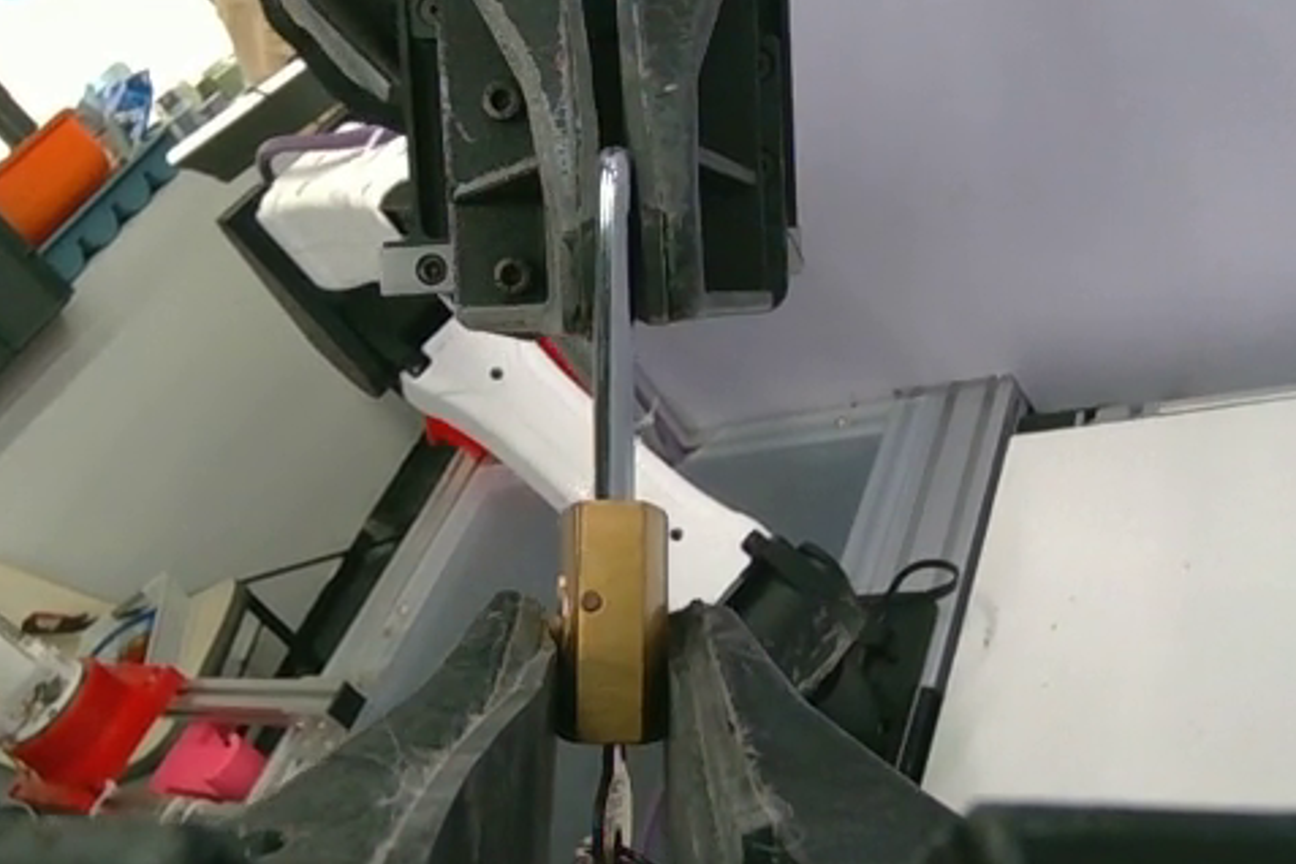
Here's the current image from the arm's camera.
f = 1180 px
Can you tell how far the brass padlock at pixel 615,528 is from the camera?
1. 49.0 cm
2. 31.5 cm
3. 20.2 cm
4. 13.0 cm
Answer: 4. 13.0 cm
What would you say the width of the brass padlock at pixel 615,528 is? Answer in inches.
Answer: 0.5 in
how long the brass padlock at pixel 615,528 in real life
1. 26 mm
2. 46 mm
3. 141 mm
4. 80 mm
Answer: 1. 26 mm
